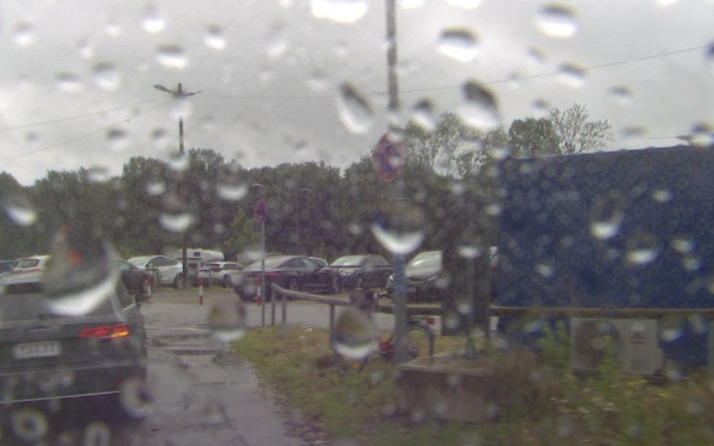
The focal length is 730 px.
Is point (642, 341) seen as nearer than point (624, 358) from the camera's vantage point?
No

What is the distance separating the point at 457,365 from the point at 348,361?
2.68m

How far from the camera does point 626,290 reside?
794 centimetres

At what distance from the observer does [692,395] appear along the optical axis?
6054 millimetres

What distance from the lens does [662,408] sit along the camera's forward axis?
5576mm

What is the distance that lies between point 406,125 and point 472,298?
162cm

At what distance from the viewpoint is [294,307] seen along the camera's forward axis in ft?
65.7

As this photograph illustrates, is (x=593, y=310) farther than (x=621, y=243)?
No

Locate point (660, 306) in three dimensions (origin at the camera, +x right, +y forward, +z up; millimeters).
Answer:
(3080, 7746, -836)

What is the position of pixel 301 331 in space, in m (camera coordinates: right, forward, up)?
(-0.96, 12.63, -1.81)

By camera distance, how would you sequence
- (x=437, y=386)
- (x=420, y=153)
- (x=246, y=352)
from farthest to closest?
(x=246, y=352)
(x=420, y=153)
(x=437, y=386)

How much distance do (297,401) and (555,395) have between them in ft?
8.27

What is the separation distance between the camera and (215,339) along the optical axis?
1325cm

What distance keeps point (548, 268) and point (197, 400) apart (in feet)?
13.4

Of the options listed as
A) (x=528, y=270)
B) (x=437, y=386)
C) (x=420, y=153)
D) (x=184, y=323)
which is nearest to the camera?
(x=437, y=386)

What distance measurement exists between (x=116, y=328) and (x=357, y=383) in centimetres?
244

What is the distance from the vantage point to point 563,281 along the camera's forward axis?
326 inches

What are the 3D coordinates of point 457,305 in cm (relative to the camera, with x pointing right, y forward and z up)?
(90, 669, -72)

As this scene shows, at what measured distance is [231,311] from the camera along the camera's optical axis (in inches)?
750

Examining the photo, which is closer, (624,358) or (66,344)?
(66,344)

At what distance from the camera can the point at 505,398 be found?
5.88 m

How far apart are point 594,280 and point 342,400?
3092 millimetres

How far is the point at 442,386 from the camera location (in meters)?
5.91
